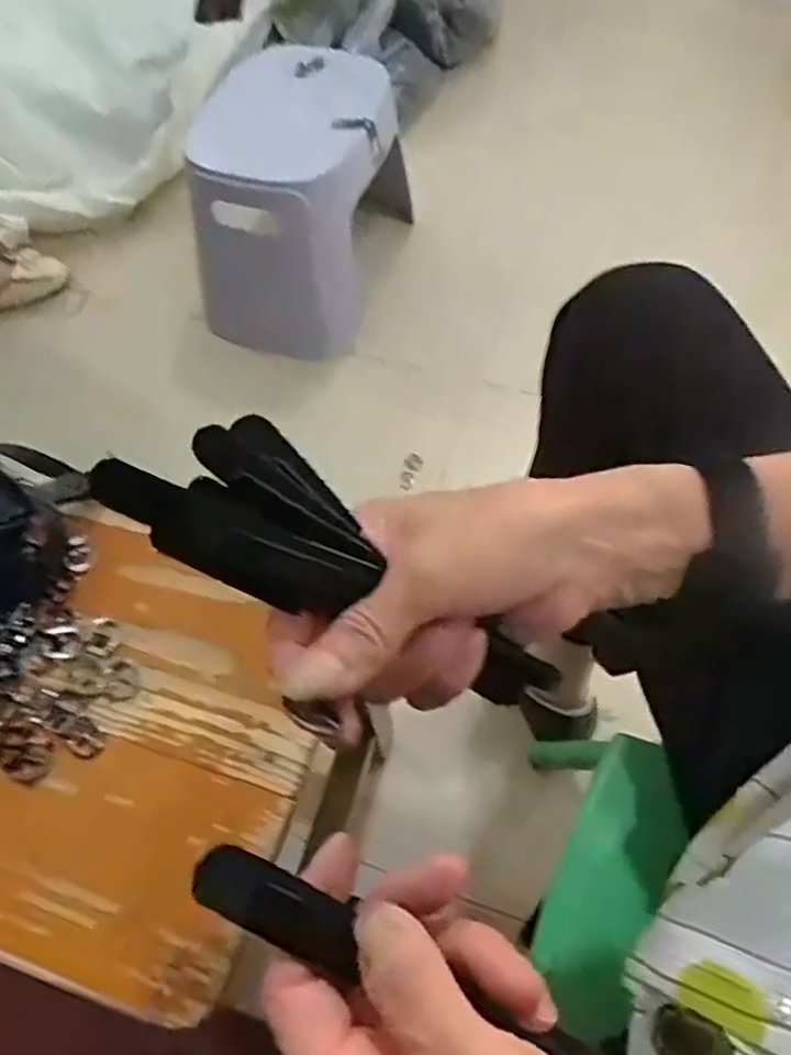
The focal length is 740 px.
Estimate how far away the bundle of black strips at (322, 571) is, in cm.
25.9
